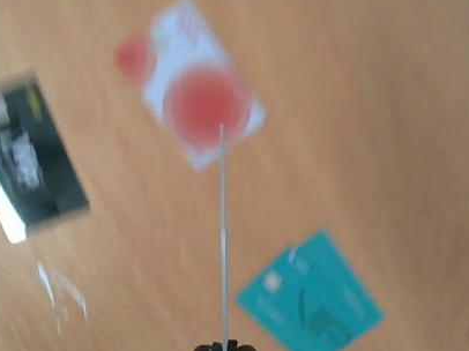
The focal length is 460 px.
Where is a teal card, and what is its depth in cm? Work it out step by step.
Pixel: (312, 303)
Edge pixels: (271, 333), (351, 272)
Size in the image = √((351 − 271)² + (333 − 272)²) = 101 px
Physical size ≈ 7.0 cm
Distance from the camera = focal length × physical size / size in the image = 460 × 7.0 / 101 = 31.9 cm
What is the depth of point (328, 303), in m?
0.317
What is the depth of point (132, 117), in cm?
27.5
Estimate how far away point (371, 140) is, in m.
0.295
